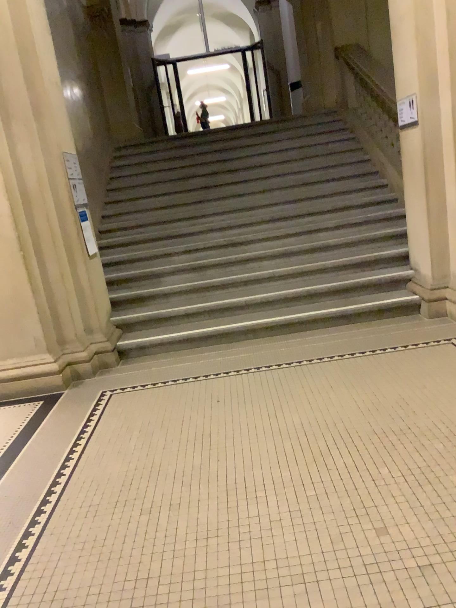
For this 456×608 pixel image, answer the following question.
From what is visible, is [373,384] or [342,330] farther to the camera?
[342,330]

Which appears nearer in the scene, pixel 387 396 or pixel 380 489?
pixel 380 489

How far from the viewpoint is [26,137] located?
12.7 ft

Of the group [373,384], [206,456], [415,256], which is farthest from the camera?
[415,256]

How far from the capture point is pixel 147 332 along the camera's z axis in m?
4.58

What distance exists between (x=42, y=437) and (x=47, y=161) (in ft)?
7.00

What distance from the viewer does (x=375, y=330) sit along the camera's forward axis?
4141 millimetres

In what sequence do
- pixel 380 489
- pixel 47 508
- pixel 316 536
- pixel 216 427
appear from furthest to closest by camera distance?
pixel 216 427, pixel 47 508, pixel 380 489, pixel 316 536

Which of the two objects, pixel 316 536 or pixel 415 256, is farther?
pixel 415 256

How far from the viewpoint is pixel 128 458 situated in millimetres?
2744

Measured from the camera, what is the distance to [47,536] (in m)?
2.21

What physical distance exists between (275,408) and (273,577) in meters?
1.33

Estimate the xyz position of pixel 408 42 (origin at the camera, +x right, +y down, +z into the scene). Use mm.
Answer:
(1474, -2066, 4105)

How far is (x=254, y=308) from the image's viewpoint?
475 centimetres

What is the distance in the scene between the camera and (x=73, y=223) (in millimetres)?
4219

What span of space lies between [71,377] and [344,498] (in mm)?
2652

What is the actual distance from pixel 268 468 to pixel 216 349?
189 cm

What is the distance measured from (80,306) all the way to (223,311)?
4.23ft

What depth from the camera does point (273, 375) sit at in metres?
3.60

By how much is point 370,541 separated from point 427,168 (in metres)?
3.14

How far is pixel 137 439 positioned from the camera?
116 inches

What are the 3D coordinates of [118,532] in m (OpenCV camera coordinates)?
(-0.46, 1.00, 2.16)

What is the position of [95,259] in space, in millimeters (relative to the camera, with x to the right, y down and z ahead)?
(-1188, -346, 4555)
